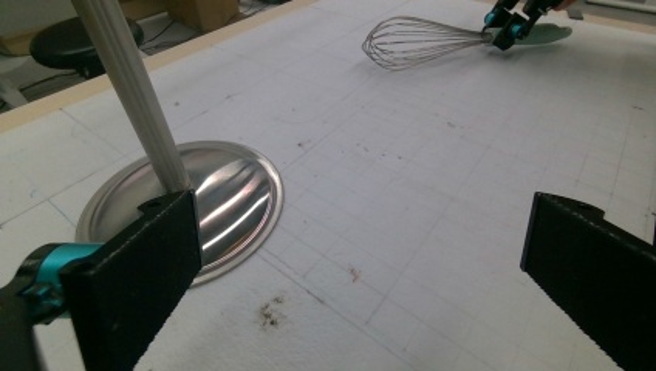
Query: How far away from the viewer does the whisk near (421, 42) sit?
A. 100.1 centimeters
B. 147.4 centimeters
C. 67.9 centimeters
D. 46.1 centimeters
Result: D
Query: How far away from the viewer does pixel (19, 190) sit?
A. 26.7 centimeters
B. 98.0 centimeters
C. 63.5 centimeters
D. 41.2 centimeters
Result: A
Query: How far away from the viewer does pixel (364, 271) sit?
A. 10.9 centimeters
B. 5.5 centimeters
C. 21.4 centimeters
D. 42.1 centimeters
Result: C
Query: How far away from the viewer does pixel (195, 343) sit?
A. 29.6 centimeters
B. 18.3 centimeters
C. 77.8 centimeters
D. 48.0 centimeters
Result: B
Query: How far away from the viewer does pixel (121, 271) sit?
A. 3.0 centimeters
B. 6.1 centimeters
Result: B
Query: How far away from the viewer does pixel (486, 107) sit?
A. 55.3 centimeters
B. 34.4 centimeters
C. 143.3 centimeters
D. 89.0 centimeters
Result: B
